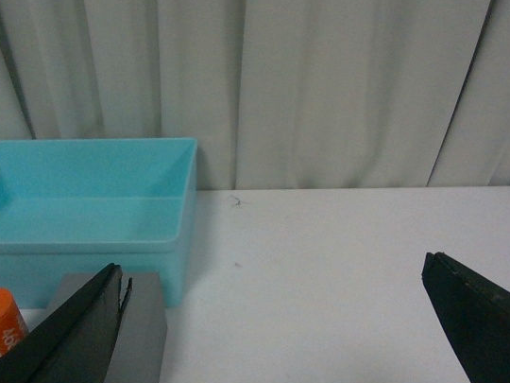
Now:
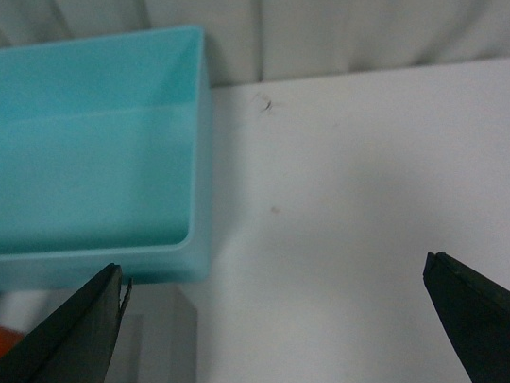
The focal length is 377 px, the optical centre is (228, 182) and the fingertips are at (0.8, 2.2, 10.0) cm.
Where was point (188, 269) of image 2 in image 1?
[167, 279]
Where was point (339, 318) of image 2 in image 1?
[282, 336]
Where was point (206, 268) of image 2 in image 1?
[179, 290]
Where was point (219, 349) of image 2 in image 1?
[182, 355]
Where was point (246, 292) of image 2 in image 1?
[209, 317]
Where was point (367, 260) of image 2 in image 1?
[307, 299]
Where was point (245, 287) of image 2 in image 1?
[208, 313]
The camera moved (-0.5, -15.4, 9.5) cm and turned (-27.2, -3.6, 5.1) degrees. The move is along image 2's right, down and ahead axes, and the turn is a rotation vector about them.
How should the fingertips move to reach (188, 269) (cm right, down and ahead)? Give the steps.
Same point in image 1: (167, 279)
Lens distortion: small
Corrected for the turn = (167, 279) rotated by (27.2, 3.6, -5.1) degrees = (193, 101)
Parallax in y = 101 - 269 = -168 px
Pixels from centre = 101 - 182 = -81 px
Depth = (focal length * move down - pixels from centre * move ahead) / parallax = (377 * (-15.4) - (-81) * 9.5) / (-168) = (-5805.8 - (-769.5)) / (-168) = -5036.3 / (-168) = 30.0 cm
Right of the camera = (x - centre x) * depth / focal length = (188 - 228) * 30.0 / 377 = -3.2 cm
Down from the camera = (y - centre y) * depth / focal length = (269 - 182) * 30.0 / 377 = 6.9 cm
From the fingertips = (right, down, depth) - fingertips = (-3.2, 6.9, 30.0) - (0.8, 2.2, 10.0) = (-4.0, 4.7, 20.0) cm
Between the fingers? no
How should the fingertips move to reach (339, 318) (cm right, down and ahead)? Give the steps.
Same point in image 1: (282, 336)
Lens distortion: small
Corrected for the turn = (282, 336) rotated by (27.2, 3.6, -5.1) degrees = (307, 144)
Parallax in y = 144 - 318 = -174 px
Pixels from centre = 144 - 182 = -38 px
Depth = (focal length * move down - pixels from centre * move ahead) / parallax = (377 * (-15.4) - (-38) * 9.5) / (-174) = (-5805.8 - (-361)) / (-174) = -5444.8 / (-174) = 31.3 cm
Right of the camera = (x - centre x) * depth / focal length = (339 - 228) * 31.3 / 377 = 9.2 cm
Down from the camera = (y - centre y) * depth / focal length = (318 - 182) * 31.3 / 377 = 11.3 cm
From the fingertips = (right, down, depth) - fingertips = (9.2, 11.3, 31.3) - (0.8, 2.2, 10.0) = (8.4, 9.1, 21.3) cm
Between the fingers? no
